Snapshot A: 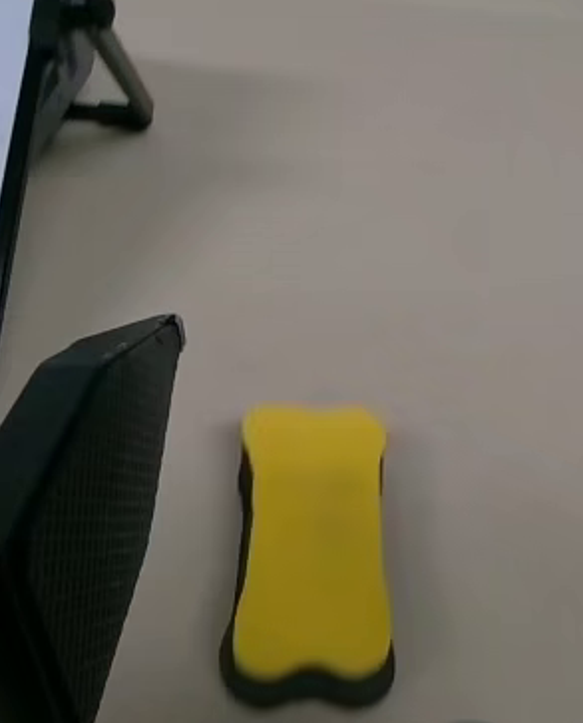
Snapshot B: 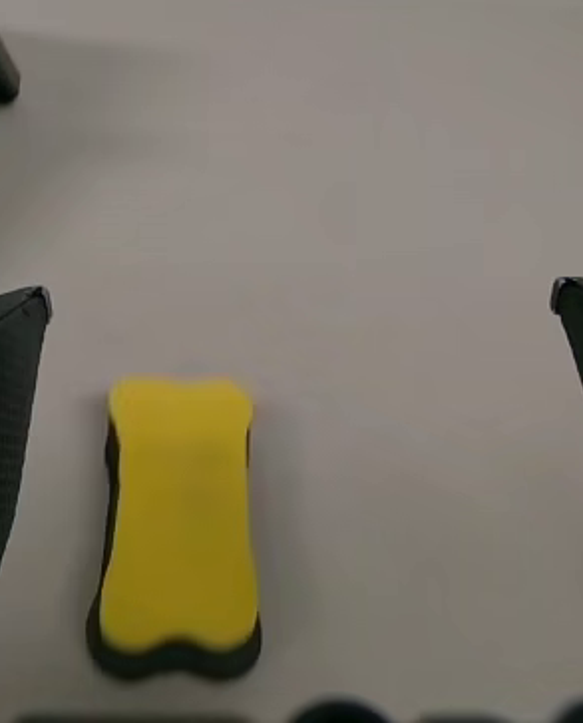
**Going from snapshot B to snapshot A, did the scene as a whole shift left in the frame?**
No

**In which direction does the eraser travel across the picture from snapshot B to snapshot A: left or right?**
Right

